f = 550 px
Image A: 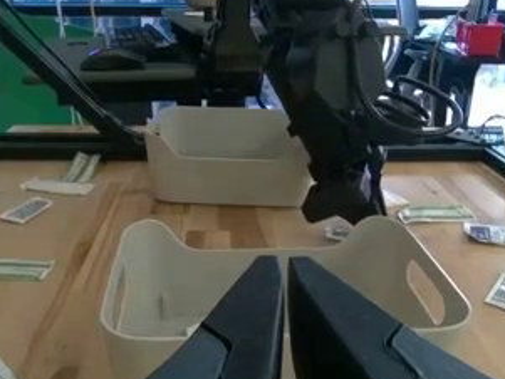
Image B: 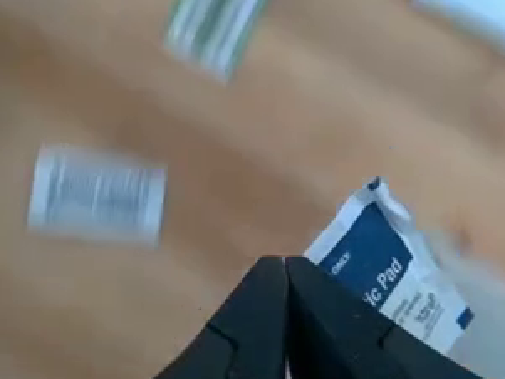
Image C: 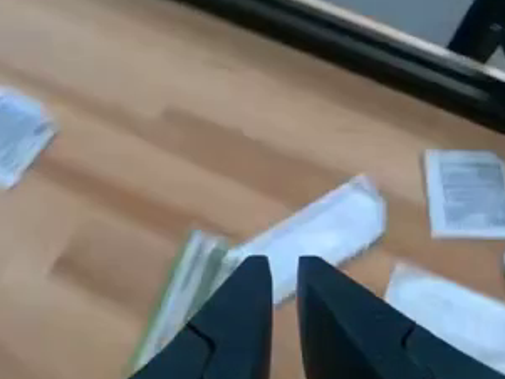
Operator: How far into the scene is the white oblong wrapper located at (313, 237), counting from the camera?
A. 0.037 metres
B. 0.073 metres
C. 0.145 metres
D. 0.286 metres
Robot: D
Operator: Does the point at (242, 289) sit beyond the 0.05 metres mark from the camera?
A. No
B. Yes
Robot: B
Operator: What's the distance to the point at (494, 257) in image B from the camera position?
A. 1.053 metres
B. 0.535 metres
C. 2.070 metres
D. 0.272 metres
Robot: D
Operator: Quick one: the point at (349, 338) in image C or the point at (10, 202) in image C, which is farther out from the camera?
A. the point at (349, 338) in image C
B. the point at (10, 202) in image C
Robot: B
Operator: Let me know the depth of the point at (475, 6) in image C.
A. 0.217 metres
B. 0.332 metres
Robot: B
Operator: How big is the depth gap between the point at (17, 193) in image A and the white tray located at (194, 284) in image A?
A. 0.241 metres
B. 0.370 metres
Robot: A
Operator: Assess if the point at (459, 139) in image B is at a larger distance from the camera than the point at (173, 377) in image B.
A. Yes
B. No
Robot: A
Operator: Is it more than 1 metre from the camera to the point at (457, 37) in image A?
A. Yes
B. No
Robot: A
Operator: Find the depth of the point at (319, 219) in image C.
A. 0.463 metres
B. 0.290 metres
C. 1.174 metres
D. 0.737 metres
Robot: B
